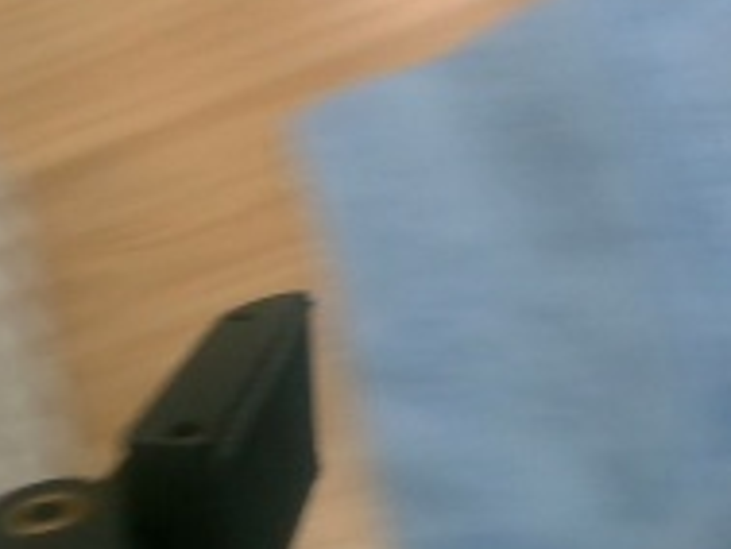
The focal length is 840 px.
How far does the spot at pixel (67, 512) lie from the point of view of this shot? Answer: The spot at pixel (67, 512) sits about 71 mm away.
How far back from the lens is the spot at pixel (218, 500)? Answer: The depth is 70 mm.
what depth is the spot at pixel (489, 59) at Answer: Its depth is about 220 mm.
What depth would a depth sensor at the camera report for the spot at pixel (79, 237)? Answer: About 218 mm.
